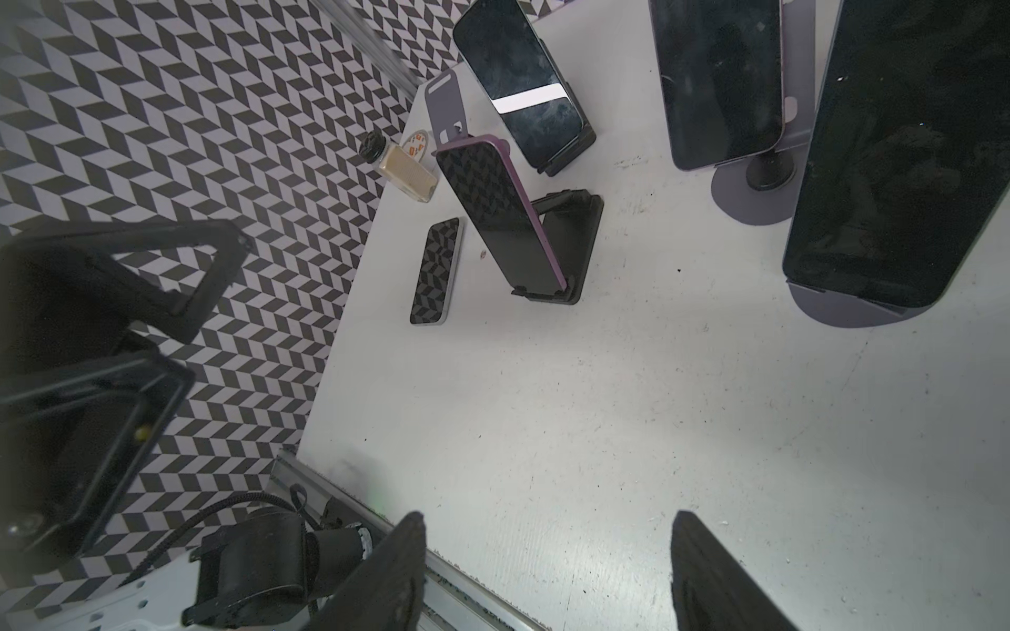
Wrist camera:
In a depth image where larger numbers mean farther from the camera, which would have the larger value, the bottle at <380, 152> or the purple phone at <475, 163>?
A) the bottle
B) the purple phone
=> A
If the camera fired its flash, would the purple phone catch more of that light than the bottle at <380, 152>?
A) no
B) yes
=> B
